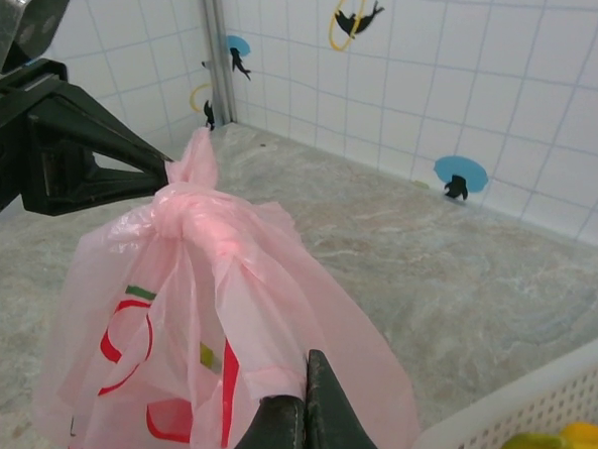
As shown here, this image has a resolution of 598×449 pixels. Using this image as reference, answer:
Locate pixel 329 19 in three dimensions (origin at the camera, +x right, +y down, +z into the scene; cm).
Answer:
(5.2, -35.1, 67.8)

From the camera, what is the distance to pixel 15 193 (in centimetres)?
21.6

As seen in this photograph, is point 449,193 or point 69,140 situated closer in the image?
point 69,140

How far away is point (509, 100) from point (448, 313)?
12.48 inches

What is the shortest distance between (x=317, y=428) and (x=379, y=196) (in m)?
0.617

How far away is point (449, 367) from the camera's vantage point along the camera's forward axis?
1.314ft

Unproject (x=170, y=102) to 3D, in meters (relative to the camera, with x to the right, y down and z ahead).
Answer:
(-0.279, -0.266, 0.859)

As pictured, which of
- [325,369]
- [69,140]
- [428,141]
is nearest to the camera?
[325,369]

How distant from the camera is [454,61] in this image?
22.64 inches

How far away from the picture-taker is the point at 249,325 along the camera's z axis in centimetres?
9.3

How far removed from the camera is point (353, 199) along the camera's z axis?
2.140 ft

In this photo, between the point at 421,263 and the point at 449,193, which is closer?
the point at 421,263

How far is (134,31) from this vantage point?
2.437 ft

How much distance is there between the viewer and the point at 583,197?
0.545 meters

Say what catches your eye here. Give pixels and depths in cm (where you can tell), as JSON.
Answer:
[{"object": "bag", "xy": [172, 330]}, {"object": "knot", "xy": [200, 207], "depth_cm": 13.8}]

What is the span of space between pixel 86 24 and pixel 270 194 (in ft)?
1.425

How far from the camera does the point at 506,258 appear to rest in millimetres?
526

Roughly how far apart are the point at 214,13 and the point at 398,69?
431 millimetres
